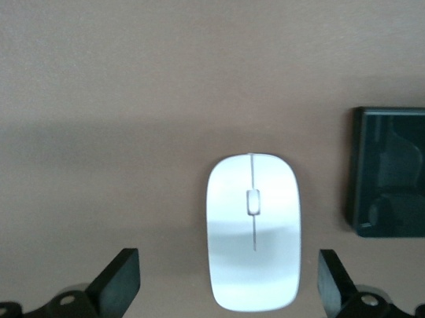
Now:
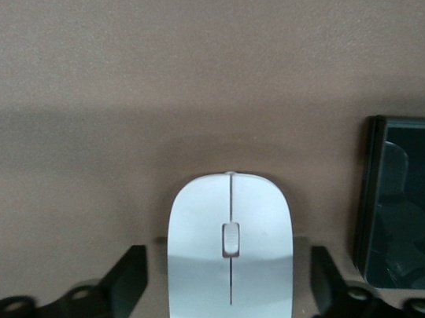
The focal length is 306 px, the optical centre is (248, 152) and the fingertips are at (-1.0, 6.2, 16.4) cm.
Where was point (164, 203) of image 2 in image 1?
[201, 179]
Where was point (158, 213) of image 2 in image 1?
[195, 188]
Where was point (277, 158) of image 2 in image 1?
[285, 141]
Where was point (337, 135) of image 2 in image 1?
[329, 123]
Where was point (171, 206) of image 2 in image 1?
[207, 180]
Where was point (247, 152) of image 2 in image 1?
[262, 138]
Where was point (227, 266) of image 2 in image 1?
[251, 222]
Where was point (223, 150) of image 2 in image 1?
[244, 137]
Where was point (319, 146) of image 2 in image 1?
[316, 131]
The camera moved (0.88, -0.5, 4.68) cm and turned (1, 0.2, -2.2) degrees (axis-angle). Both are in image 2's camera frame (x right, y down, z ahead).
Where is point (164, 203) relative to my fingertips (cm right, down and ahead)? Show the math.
Match in image 1: (201, 179)
Lens distortion: small
Without the rotation = (201, 179) rotated by (-1, -0.2, 2.2) degrees = (199, 183)
Shift in x = 199 − 164 = 35 px
Pixels from centre = 199 − 248 = -49 px
Depth = (focal length × move right − pixels from centre × move ahead) / shift = (306 × 0.88 − (-49) × 4.68) / 35 = (269.28 − (-229.32)) / 35 = 498.6 / 35 = 14.2 cm
Right of the camera = (x − centre x) × depth / focal length = (164 − 248) × 14.2 / 306 = -3.9 cm
Down from the camera = (y − centre y) × depth / focal length = (203 − 152) × 14.2 / 306 = 2.4 cm
Offset = (right, down, depth) − fingertips = (-3.9, 2.4, 14.2) − (-1.0, 6.2, 16.4) = (-2.9, -3.8, -2.2) cm
Would the fingertips close on that exact spot? no
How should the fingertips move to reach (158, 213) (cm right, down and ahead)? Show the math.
Match in image 1: (195, 188)
Lens distortion: small
Without the rotation = (195, 188) rotated by (-1, -0.2, 2.2) degrees = (192, 191)
Shift in x = 192 − 158 = 34 px
Pixels from centre = 192 − 248 = -56 px
Depth = (focal length × move right − pixels from centre × move ahead) / shift = (306 × 0.88 − (-56) × 4.68) / 34 = (269.28 − (-262.08)) / 34 = 531.36 / 34 = 15.6 cm
Right of the camera = (x − centre x) × depth / focal length = (158 − 248) × 15.6 / 306 = -4.6 cm
Down from the camera = (y − centre y) × depth / focal length = (213 − 152) × 15.6 / 306 = 3.1 cm
Offset = (right, down, depth) − fingertips = (-4.6, 3.1, 15.6) − (-1.0, 6.2, 16.4) = (-3.6, -3.1, -0.8) cm
Would the fingertips close on that exact spot? no
